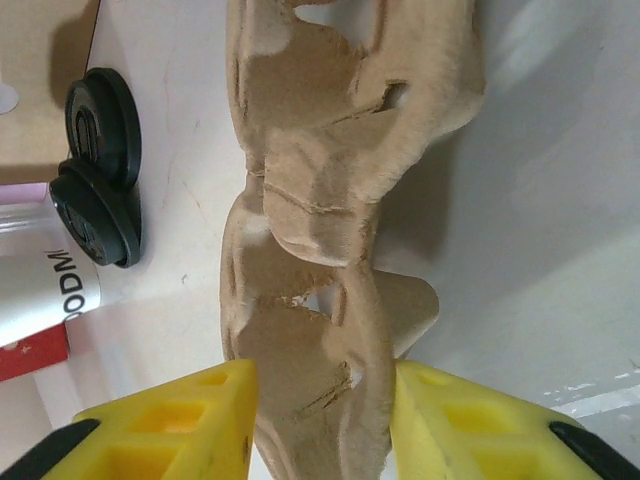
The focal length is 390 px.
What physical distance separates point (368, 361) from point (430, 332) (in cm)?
6.7

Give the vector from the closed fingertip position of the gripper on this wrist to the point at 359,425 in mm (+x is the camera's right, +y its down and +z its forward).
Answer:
(8, 9, -5)

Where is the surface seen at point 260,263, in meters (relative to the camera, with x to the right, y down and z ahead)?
(-0.019, 0.008, 0.131)

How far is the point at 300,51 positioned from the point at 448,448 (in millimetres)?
119

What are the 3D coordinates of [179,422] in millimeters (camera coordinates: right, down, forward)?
(-26, 34, 73)

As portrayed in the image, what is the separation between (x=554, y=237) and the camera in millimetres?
113

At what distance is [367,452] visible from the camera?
9.0 centimetres

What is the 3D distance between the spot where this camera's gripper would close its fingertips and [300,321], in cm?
3.7

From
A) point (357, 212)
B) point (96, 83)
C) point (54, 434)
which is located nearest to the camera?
point (54, 434)

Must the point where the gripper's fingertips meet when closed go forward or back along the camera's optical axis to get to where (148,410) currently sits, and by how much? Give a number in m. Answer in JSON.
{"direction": "back", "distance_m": 0.024}

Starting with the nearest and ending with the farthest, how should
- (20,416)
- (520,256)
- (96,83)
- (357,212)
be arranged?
(357,212), (520,256), (96,83), (20,416)

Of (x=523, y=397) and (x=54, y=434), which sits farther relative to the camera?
(x=523, y=397)

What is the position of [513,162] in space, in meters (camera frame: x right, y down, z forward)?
(0.058, -0.023, 0.116)

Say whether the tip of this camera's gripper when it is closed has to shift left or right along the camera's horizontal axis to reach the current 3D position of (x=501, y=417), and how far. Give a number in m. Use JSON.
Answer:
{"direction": "right", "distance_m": 0.031}

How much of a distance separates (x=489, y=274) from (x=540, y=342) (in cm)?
2.5

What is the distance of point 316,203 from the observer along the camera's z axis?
94mm

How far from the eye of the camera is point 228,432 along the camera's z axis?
0.231ft

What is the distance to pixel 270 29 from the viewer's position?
121 millimetres

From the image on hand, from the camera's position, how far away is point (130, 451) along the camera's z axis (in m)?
0.059

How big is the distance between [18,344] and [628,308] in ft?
1.817

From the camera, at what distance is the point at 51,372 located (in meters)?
0.585

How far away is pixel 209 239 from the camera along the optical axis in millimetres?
231

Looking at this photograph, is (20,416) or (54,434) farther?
(20,416)

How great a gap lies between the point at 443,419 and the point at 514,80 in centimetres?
9.6

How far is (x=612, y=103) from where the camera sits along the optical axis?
9.8 cm

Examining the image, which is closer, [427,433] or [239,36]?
[427,433]
